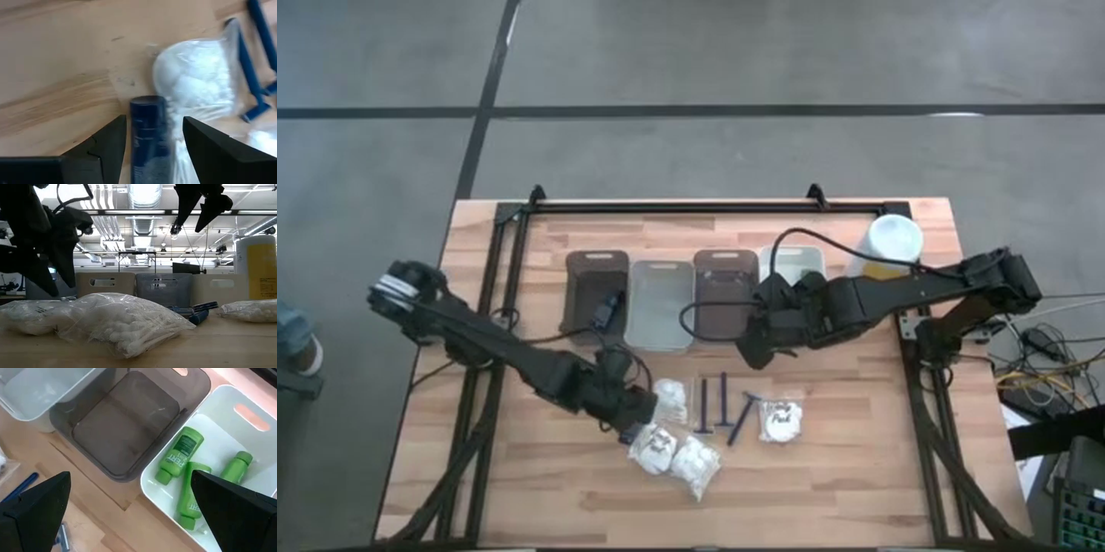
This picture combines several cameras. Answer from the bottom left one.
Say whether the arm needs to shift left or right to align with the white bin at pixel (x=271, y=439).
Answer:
Right
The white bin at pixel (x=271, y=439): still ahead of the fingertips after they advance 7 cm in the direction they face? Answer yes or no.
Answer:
Yes
